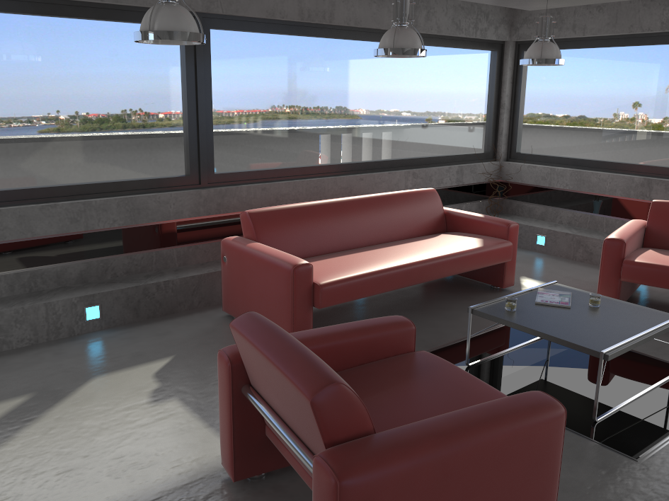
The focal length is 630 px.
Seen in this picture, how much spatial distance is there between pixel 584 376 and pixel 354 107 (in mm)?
3666

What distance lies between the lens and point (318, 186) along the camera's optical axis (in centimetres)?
634

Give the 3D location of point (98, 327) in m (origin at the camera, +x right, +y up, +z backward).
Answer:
(-1.83, -0.60, -4.86)

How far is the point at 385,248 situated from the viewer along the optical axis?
5466 millimetres

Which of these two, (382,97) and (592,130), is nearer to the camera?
(382,97)

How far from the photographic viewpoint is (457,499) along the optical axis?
2.22m

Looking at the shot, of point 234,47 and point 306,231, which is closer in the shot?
point 306,231

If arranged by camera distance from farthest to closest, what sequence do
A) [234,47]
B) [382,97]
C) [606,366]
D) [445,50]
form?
[445,50], [382,97], [234,47], [606,366]

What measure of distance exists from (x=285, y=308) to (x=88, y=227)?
5.93 ft

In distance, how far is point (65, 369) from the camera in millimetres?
4187

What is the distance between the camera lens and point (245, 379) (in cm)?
285

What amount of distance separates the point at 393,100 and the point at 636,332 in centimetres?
398

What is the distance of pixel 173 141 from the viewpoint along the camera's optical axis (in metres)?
5.43

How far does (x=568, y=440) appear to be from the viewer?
343 cm

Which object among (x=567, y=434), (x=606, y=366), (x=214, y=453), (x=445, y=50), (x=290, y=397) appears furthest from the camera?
(x=445, y=50)

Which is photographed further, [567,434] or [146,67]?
[146,67]

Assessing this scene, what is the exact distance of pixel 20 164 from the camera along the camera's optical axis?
185 inches

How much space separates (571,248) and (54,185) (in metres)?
5.38

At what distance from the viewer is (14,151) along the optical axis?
183 inches

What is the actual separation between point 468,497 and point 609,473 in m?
1.28

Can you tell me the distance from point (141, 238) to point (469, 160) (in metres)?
4.33

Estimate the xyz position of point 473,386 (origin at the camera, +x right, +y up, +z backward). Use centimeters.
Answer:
(63, -62, -288)

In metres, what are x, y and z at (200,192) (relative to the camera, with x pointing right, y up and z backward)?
(-1.18, 0.51, -5.53)
